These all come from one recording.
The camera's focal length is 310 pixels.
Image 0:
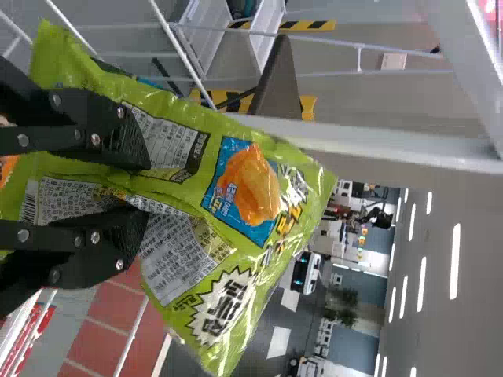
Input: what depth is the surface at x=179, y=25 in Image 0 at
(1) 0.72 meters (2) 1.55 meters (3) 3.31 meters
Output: 2
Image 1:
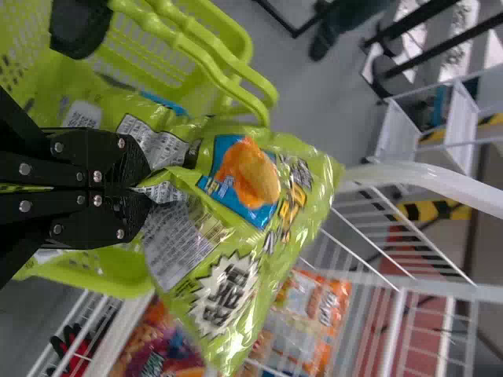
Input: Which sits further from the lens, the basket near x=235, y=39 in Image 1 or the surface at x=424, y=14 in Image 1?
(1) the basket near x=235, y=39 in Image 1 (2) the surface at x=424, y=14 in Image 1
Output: 2
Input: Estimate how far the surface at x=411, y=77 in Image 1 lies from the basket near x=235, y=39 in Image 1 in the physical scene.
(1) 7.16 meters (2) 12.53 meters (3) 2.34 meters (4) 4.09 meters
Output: 3
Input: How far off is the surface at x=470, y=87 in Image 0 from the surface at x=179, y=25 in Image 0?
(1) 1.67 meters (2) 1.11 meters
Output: 1
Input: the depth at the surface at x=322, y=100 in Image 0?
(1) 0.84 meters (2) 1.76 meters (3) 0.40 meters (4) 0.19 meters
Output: 2
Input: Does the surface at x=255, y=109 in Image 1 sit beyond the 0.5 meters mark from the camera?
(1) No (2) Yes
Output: 1
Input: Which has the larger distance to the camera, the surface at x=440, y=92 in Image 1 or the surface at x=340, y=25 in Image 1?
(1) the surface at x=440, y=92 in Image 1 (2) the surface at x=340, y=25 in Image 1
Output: 1
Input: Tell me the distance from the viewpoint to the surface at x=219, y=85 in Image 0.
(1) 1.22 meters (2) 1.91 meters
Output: 2
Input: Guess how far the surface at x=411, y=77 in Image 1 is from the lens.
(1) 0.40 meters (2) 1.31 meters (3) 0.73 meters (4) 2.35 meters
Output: 4
